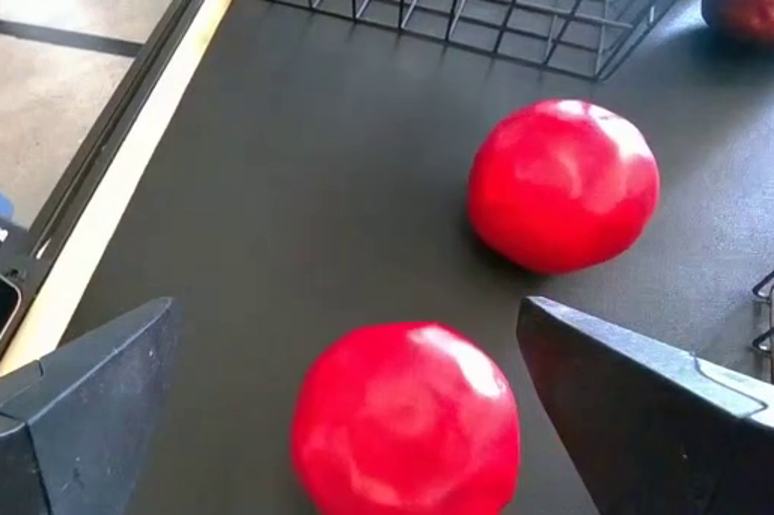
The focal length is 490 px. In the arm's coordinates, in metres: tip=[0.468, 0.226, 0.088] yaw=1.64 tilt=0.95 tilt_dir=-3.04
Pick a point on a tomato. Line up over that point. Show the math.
Tomato: at (407, 416)
Where the gripper would land: (359, 381)
Gap right in the image: about 0.012 m
Gap up in the image: about -0.011 m
Image right, in the arm's axes = (cos(yaw), sin(yaw)) = (cos(1.64), sin(1.64)) = (-0.069, 0.998)
Image up, in the arm's axes = (-sin(yaw), cos(yaw)) = (-0.998, -0.069)
Move = gap right * image right + gap up * image up = 0.012 * (-0.069, 0.998) + (-0.011) * (-0.998, -0.069) = (0.010, 0.013) m
Goal = tip + move = (0.468, 0.226) + (0.010, 0.013) = (0.478, 0.239) m
Distance to move = sqrt(0.010^2 + 0.013^2) = 0.016 m
Lined up already (within 0.02 m)? 0.016 < 0.02, so yes
